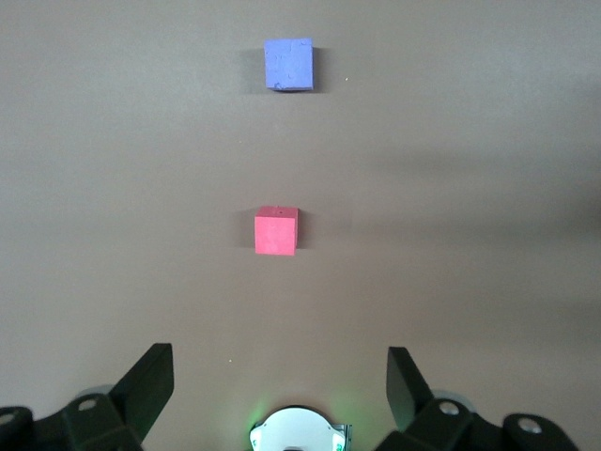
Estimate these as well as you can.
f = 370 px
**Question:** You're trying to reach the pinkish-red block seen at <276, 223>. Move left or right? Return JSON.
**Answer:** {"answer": "left"}

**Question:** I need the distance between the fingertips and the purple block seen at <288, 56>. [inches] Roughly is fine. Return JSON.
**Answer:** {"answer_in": 16}

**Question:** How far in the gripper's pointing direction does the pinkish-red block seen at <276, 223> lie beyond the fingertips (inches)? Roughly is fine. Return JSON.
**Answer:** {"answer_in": 15}

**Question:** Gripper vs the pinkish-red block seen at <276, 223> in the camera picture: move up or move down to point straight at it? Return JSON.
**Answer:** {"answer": "up"}

